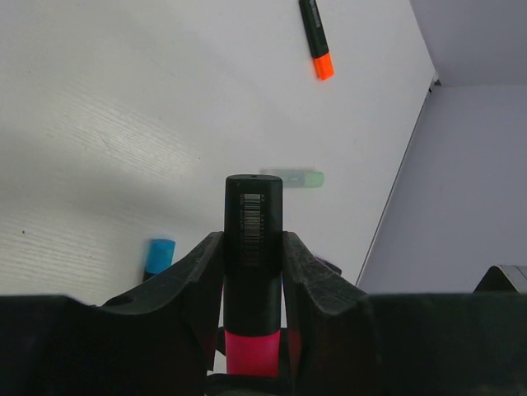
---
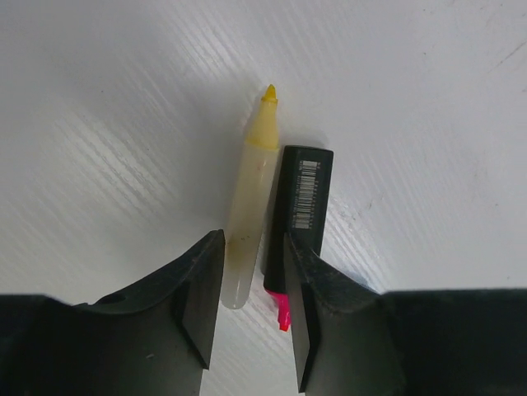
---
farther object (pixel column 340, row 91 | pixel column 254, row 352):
Pixel column 254, row 352.
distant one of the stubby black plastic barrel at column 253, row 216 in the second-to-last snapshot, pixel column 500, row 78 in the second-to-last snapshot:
Pixel column 500, row 78 in the second-to-last snapshot.
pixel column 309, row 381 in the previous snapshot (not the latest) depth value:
6.6 centimetres.
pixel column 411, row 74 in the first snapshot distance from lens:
64.5 centimetres.
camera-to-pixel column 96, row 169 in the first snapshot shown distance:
27.9 centimetres.
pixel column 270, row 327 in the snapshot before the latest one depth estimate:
15.1 centimetres.
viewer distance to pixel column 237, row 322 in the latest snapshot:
17.7 centimetres.
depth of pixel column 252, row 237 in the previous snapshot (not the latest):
13.8 centimetres.
